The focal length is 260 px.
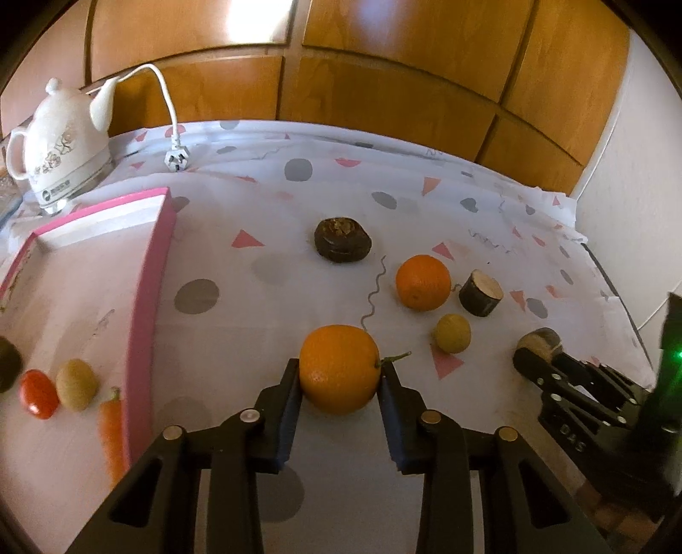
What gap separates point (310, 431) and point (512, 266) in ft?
0.915

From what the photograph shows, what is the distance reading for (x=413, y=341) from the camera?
0.164 m

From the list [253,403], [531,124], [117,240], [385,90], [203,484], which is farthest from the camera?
[531,124]

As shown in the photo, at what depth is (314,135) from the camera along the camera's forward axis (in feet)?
1.156

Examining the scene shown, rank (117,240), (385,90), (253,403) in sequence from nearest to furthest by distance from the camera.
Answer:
(253,403)
(117,240)
(385,90)

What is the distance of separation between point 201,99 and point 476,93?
1.545 ft

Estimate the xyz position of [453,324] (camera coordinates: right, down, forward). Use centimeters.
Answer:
(7.3, 1.7, 15.4)

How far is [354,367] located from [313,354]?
1.8 cm

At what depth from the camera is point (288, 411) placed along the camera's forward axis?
8.8cm

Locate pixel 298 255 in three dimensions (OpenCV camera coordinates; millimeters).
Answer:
(-30, -30, 192)

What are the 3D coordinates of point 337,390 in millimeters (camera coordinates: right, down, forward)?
(-1, 38, 101)

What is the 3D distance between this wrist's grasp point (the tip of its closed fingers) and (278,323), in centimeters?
4.5

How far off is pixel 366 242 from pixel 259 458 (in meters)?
0.165

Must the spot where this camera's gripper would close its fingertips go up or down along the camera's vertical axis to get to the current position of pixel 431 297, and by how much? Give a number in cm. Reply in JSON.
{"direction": "up", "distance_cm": 3.4}

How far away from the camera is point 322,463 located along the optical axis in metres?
0.105

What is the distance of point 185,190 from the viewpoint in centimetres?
21.2

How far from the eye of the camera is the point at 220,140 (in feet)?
1.028

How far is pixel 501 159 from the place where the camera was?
42.0 cm

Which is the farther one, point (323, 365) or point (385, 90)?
point (385, 90)

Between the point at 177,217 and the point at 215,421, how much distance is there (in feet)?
0.580

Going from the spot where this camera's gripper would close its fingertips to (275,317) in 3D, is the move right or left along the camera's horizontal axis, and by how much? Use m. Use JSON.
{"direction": "left", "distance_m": 0.038}

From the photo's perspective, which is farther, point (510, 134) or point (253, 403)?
point (510, 134)

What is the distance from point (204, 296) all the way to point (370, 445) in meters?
0.130

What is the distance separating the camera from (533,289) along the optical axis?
238 millimetres

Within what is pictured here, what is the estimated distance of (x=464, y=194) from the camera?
310mm

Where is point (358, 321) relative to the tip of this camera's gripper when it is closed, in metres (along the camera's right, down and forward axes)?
(0.013, -0.019, 0.034)

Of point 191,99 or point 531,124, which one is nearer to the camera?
point 191,99
